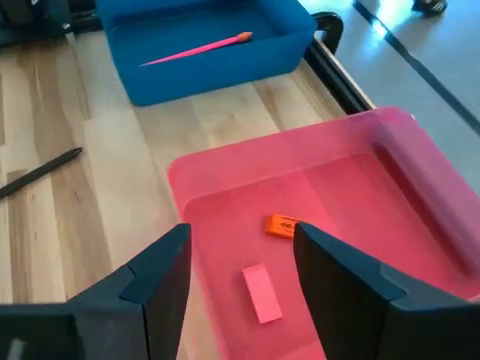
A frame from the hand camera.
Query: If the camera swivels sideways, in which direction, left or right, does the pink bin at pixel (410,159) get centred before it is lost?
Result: right
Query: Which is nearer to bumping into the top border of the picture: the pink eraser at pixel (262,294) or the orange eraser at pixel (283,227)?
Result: the orange eraser
